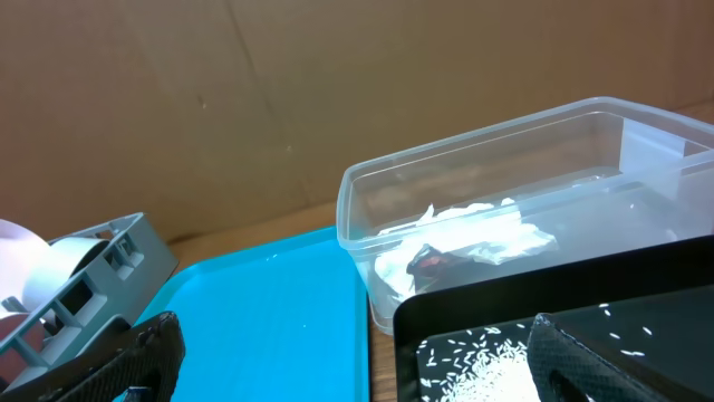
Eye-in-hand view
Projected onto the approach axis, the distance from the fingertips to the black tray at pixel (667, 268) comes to 15.8 cm.
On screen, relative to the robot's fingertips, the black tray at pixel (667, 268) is higher.
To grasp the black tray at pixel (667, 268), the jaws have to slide right.
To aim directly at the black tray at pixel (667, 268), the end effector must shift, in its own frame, down.
